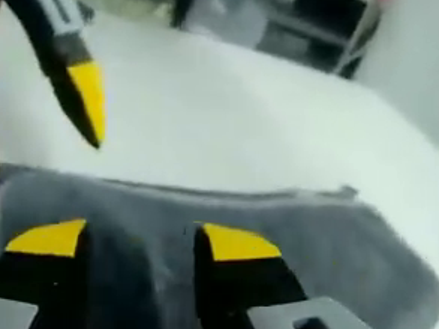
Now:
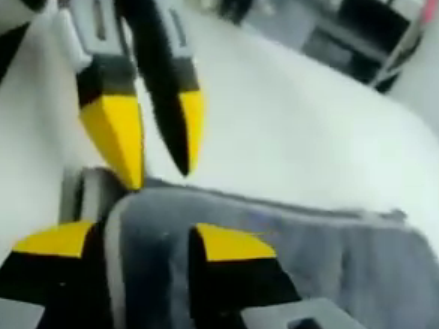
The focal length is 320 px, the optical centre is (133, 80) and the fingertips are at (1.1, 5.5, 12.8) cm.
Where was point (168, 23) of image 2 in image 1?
[47, 5]
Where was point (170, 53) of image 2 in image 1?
[51, 31]
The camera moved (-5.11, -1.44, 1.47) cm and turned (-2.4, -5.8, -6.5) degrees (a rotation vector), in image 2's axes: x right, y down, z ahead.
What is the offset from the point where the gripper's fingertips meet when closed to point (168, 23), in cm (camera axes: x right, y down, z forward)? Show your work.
Same point in image 1: (47, 5)
Lens distortion: small
Corrected for the turn = (47, 5) rotated by (2.4, 5.8, 6.5) degrees = (90, -15)
Disparity in x = 90 - 168 = -78 px
Pixels from centre = 90 - 133 = -43 px
Depth = (focal length * move right - pixels from centre * move ahead) / disparity = (320 * (-5.11) - (-43) * 1.47) / (-78) = (-1635.2 - (-63.21)) / (-78) = -1571.99 / (-78) = 20.2 cm
Right of the camera = (x - centre x) * depth / focal length = (168 - 133) * 20.2 / 320 = 2.2 cm
Down from the camera = (y - centre y) * depth / focal length = (23 - 80) * 20.2 / 320 = -3.6 cm
Offset = (right, down, depth) - fingertips = (2.2, -3.6, 20.2) - (1.1, 5.5, 12.8) = (1.1, -9.1, 7.4) cm
Between the fingers? no
